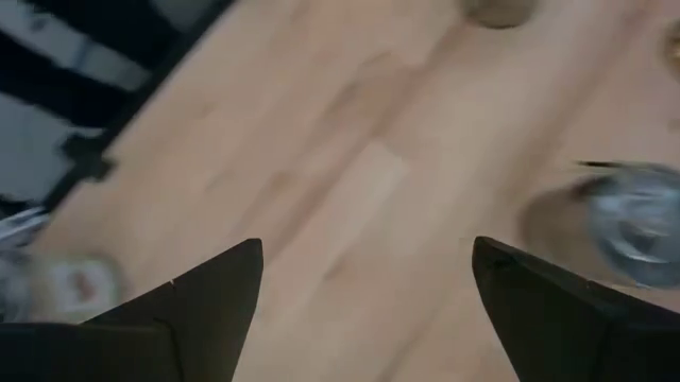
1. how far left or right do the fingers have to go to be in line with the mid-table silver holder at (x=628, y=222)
16.5 cm to the right
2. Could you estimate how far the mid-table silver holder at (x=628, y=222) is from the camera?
approx. 20.6 cm
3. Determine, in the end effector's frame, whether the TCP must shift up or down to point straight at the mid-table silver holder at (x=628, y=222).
down
